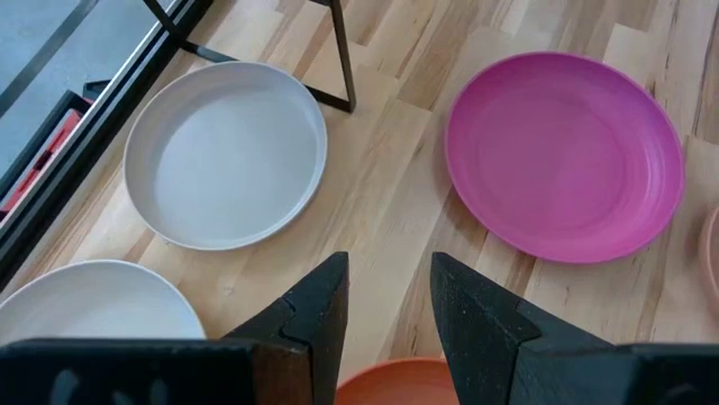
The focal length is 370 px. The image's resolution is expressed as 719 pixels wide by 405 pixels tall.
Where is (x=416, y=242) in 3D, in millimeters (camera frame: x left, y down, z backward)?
(-47, 32, -315)

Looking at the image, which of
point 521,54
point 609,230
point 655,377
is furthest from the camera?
point 521,54

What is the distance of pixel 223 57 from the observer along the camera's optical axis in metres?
0.38

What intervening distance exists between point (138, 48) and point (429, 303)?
385 mm

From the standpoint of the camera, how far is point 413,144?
0.34 metres

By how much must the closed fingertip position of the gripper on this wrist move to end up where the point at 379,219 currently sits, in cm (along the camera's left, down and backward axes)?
(-0.5, -0.7, -21.3)

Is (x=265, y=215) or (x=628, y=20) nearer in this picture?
(x=265, y=215)

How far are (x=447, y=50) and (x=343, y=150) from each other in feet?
0.51

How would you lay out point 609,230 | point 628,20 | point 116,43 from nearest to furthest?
point 609,230
point 628,20
point 116,43

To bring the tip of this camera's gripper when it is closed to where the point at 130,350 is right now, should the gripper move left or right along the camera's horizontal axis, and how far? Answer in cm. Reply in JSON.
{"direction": "left", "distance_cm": 3.2}

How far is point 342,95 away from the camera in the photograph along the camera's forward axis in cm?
36.3

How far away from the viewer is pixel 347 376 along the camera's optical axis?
28.5 cm

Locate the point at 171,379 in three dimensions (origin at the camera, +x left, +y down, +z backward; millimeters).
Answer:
(19, 17, -35)

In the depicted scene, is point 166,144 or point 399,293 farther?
point 166,144

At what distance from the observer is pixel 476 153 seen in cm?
33.2

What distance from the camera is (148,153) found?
13.58 inches

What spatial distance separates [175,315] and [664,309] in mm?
398

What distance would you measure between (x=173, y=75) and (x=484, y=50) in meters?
0.33

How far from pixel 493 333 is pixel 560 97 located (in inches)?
13.71

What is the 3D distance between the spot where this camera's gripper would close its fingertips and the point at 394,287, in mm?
201

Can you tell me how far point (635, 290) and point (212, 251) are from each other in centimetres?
35.1

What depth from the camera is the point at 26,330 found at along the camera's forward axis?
30.6 cm

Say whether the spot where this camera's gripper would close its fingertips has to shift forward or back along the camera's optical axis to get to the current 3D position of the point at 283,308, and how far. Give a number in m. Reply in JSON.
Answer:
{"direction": "back", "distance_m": 0.039}

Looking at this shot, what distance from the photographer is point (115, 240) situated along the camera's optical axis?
0.33m

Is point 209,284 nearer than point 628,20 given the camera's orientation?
Yes

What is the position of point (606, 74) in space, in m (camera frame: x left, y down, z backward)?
(-0.225, -0.121, -0.332)

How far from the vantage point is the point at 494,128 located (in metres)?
0.34
